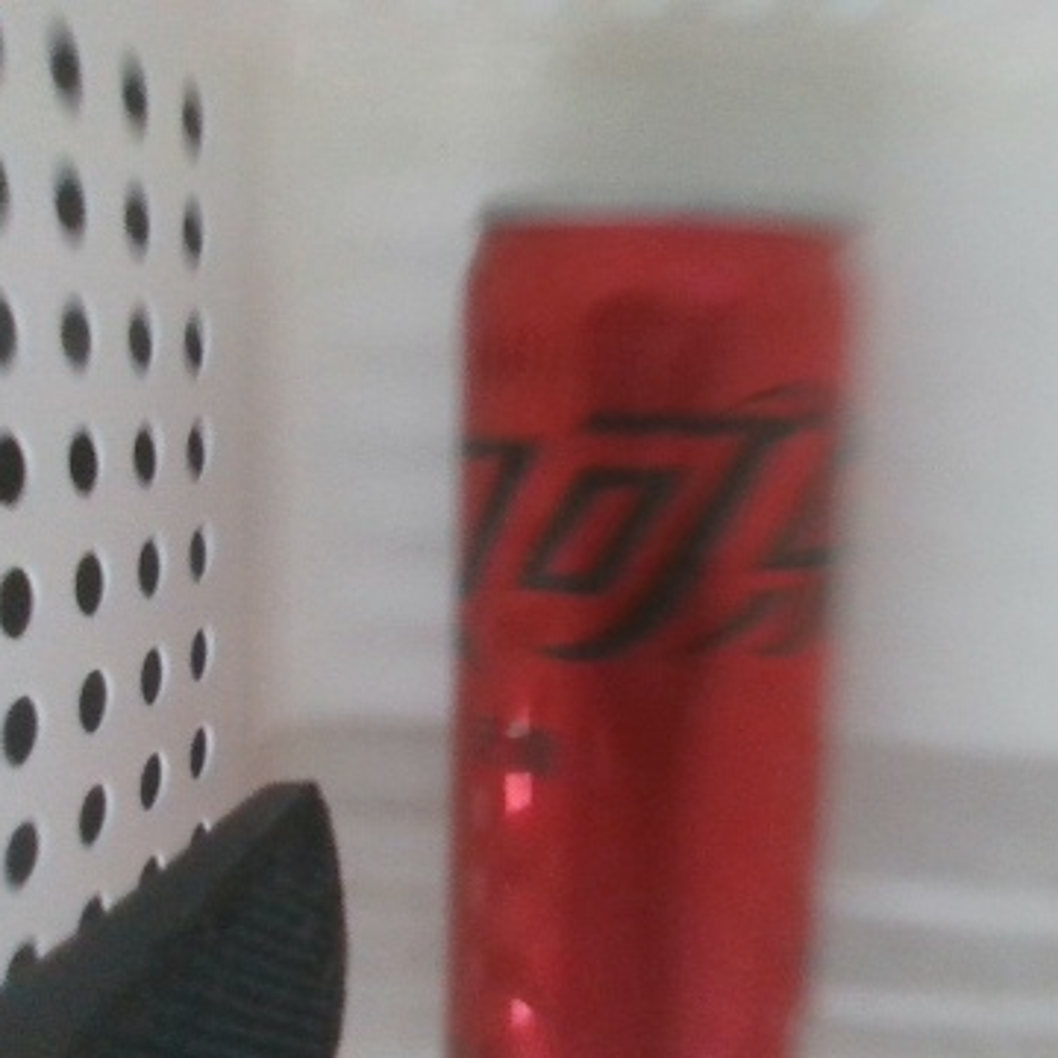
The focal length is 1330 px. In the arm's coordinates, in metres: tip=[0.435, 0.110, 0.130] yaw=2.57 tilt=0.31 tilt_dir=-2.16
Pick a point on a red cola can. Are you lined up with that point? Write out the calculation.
Red cola can: pixel (642, 636)
Spot straight below the gripper: (739, 675)
Offset right in the image ≈ -0.013 m
Offset up in the image ≈ 0.013 m
Image right, in the arm's axes = (cos(yaw), sin(yaw)) = (cos(2.57), sin(2.57)) = (-0.841, 0.541)
Image up, in the arm's axes = (-sin(yaw), cos(yaw)) = (-0.541, -0.841)
Move = offset right · image right + offset up · image up = -0.013 · (-0.841, 0.541) + 0.013 · (-0.541, -0.841) = (0.004, -0.018) m
Target = tip + move = (0.435, 0.110) + (0.004, -0.018) = (0.439, 0.092) m
Distance to move = √(0.004² + (-0.018)²) = 0.018 m
Lined up (within 0.02 m)? 0.018 < 0.02, so yes
